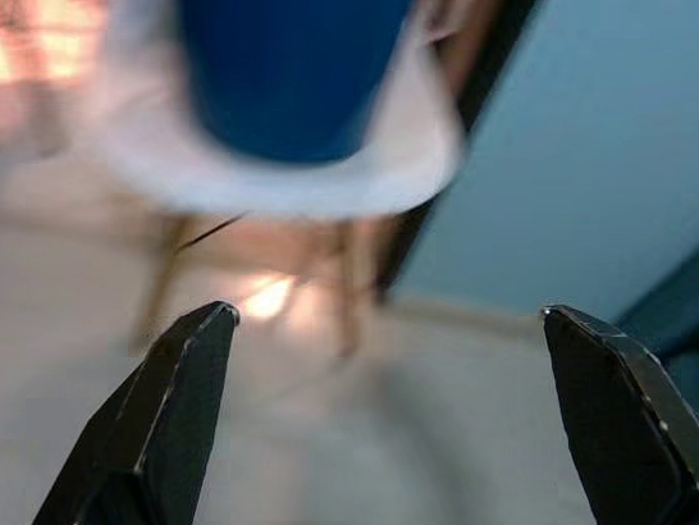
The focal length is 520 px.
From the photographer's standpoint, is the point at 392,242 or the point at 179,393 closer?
the point at 179,393

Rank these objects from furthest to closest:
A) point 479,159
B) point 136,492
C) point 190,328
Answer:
point 479,159, point 190,328, point 136,492

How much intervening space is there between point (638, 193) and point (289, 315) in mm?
611

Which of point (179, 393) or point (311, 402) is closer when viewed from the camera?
point (179, 393)

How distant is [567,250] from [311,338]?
18.24 inches

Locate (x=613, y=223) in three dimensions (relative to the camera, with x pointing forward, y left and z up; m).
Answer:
(0.789, -0.398, 0.059)

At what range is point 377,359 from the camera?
96.0 centimetres

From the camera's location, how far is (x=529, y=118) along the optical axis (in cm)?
66.3

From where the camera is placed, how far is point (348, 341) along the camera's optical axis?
3.192 ft

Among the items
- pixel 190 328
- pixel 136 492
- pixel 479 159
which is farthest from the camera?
pixel 479 159

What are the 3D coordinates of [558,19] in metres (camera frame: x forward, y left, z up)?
(0.562, -0.226, 0.262)

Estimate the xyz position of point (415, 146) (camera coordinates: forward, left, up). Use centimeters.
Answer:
(61.9, -7.7, 13.6)

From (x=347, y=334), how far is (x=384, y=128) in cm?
46.0

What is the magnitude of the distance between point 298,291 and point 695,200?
0.68 meters

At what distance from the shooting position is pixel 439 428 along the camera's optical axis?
892 millimetres

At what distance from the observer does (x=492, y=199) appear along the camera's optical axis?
76.1 cm

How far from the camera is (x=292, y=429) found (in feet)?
2.78

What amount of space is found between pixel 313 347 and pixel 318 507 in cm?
26.9

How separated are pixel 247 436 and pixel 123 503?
0.81 m

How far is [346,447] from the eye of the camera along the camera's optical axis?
0.84m

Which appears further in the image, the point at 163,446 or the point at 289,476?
the point at 289,476

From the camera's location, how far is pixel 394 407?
0.90m

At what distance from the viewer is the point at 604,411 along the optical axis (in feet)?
0.27
